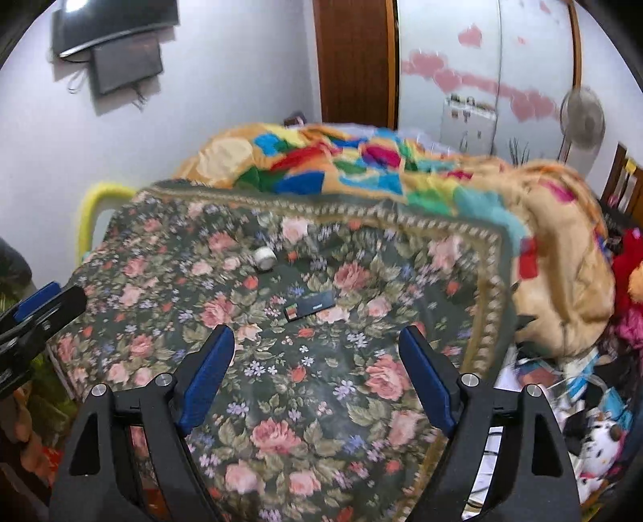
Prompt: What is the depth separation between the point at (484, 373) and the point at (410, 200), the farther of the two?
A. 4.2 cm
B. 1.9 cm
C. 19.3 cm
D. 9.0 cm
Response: C

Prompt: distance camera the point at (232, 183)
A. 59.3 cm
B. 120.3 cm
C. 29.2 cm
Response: A

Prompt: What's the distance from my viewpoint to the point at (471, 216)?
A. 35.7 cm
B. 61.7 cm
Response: A

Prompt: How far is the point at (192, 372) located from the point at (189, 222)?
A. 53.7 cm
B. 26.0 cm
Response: A

